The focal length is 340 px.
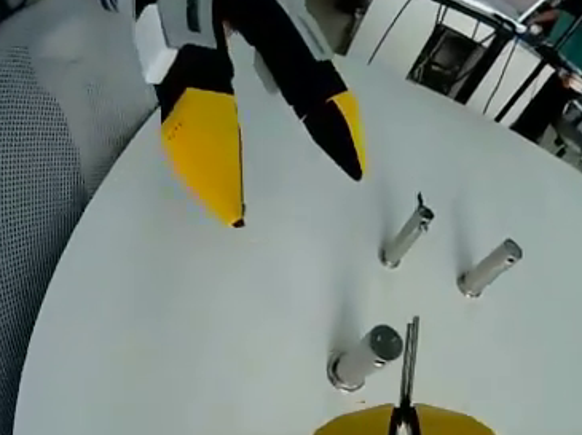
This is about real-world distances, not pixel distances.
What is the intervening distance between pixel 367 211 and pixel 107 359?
242 millimetres

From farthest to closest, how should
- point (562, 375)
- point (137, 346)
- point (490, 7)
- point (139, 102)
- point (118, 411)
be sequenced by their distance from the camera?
point (490, 7)
point (139, 102)
point (562, 375)
point (137, 346)
point (118, 411)

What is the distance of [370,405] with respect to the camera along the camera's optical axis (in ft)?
0.621

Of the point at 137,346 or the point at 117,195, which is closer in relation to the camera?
the point at 137,346

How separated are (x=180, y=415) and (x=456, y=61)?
2.649 meters

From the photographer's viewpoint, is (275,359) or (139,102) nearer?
(275,359)

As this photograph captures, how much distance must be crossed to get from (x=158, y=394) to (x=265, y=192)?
0.587 ft

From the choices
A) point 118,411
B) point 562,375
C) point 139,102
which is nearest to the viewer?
point 118,411

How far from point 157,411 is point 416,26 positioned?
2052 mm

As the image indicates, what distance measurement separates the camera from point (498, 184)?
386 millimetres

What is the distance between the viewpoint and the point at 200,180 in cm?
9.9

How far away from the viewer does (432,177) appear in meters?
0.354

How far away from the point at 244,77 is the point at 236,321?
0.306 m

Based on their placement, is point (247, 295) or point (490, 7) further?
point (490, 7)

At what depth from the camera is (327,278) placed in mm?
246

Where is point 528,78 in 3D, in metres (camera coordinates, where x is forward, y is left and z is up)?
(1.348, -1.175, 0.794)

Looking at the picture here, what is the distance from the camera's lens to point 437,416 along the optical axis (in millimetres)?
83

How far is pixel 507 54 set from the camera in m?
1.464

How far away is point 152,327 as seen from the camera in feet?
0.650

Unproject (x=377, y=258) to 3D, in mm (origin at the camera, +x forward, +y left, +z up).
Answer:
(266, -70, -34)

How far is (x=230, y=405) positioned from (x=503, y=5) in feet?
2.416

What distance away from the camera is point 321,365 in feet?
0.665

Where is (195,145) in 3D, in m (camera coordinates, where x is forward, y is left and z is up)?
(0.098, 0.030, 0.022)
